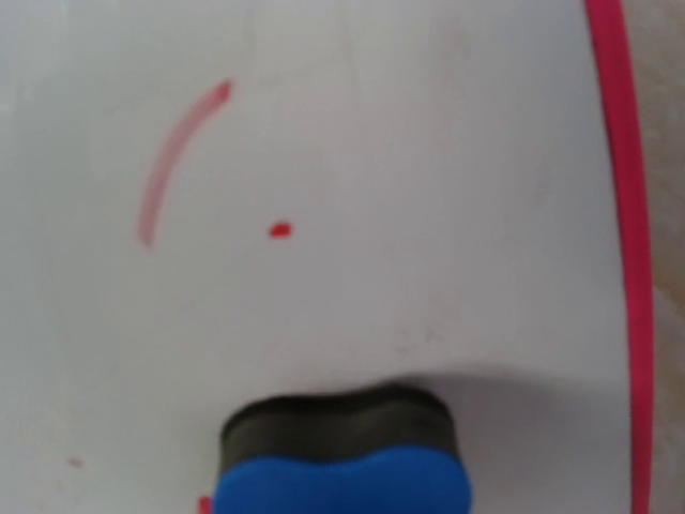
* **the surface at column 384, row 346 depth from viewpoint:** 0.09 m.
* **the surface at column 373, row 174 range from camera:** 0.08 m.
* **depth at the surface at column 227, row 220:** 0.08 m.
